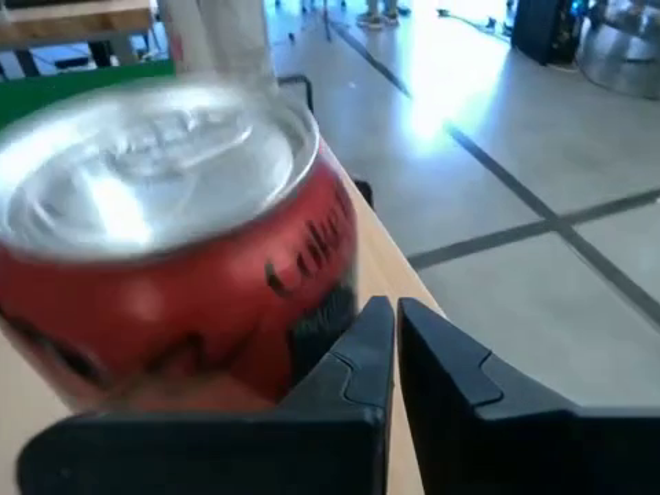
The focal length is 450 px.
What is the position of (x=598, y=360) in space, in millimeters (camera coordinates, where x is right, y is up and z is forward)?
(783, -331, 1246)

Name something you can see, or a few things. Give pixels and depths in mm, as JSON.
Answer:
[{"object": "red can", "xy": [171, 261], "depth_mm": 102}]

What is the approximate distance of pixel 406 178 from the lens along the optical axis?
1998 millimetres

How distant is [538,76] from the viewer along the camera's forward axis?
272.9cm

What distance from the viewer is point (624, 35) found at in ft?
8.921

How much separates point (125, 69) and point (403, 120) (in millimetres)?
1527

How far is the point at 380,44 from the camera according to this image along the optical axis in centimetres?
329.8

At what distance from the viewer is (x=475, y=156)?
6.871 feet

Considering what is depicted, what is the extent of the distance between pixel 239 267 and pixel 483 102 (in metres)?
2.701

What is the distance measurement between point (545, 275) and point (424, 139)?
39.95 inches

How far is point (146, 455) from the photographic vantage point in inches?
1.39

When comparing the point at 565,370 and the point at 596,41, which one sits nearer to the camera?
the point at 565,370

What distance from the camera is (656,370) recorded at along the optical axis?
120.6 centimetres

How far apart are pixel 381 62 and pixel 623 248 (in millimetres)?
2082

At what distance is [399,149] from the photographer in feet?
7.170

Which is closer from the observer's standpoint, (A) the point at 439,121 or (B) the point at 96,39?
(B) the point at 96,39

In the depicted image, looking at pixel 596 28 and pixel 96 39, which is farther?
pixel 596 28

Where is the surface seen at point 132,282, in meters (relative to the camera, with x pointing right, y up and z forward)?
(-0.043, -0.008, 0.100)
